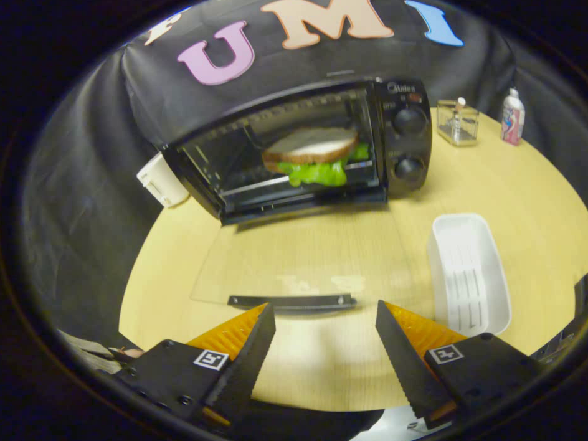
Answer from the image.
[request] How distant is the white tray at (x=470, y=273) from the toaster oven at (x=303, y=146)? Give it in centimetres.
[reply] Approximately 27 centimetres
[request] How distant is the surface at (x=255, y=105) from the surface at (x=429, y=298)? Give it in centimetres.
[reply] Approximately 30 centimetres
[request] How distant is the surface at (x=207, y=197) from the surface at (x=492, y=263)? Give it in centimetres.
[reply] Approximately 39 centimetres
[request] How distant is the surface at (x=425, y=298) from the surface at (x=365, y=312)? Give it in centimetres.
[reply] Approximately 7 centimetres
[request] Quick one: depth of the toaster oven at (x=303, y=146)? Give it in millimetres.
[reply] Approximately 244 millimetres
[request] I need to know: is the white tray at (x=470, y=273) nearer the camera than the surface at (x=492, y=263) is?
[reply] No
